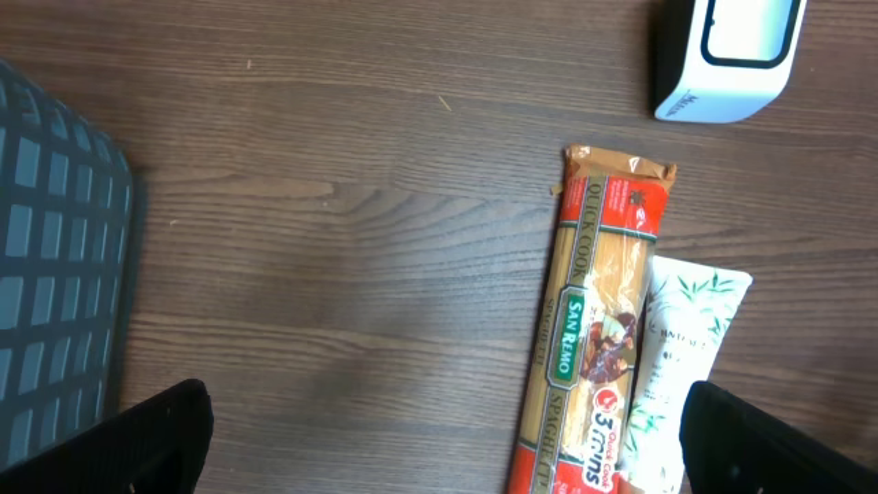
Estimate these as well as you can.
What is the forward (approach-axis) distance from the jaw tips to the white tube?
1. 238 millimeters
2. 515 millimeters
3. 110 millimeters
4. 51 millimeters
1. 238 millimeters
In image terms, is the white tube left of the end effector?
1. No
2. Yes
1. No
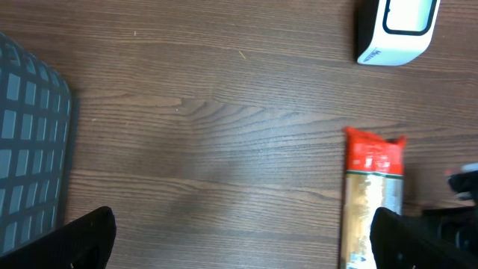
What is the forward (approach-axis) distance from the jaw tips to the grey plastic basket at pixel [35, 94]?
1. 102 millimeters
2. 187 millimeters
2. 187 millimeters
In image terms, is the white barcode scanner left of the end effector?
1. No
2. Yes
1. No
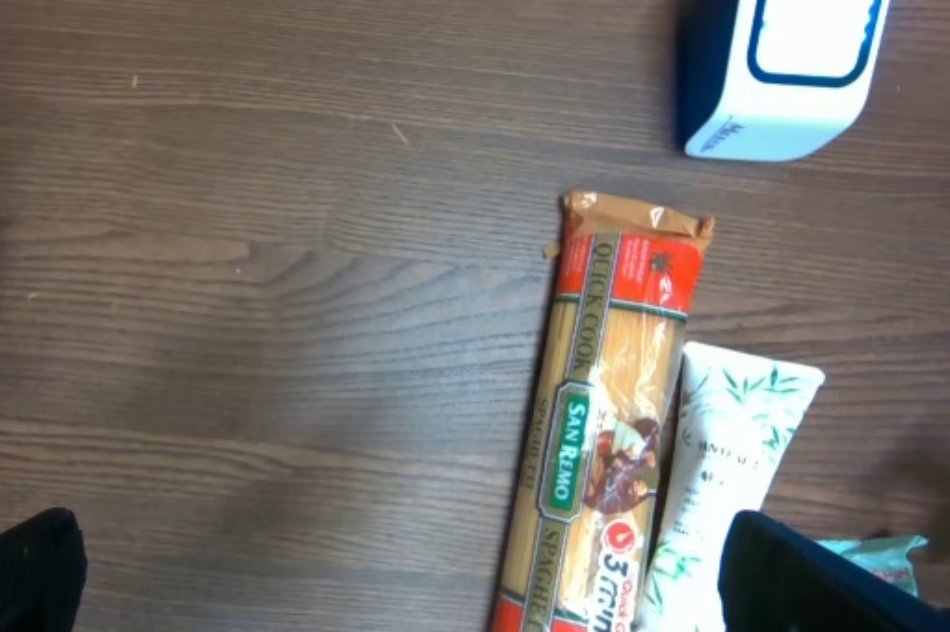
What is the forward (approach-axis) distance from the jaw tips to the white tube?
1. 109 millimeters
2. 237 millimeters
2. 237 millimeters
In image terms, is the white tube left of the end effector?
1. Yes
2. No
2. No
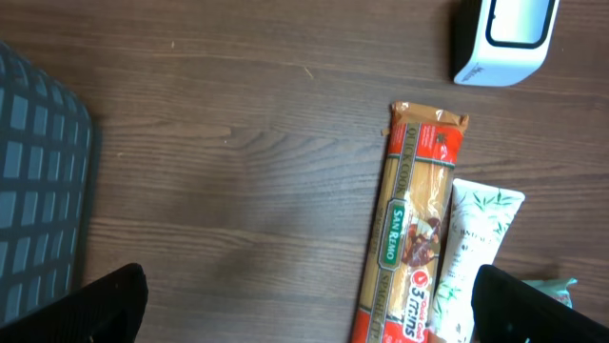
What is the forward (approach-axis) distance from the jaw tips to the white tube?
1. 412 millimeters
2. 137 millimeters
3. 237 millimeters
3. 237 millimeters
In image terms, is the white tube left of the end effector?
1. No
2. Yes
1. No
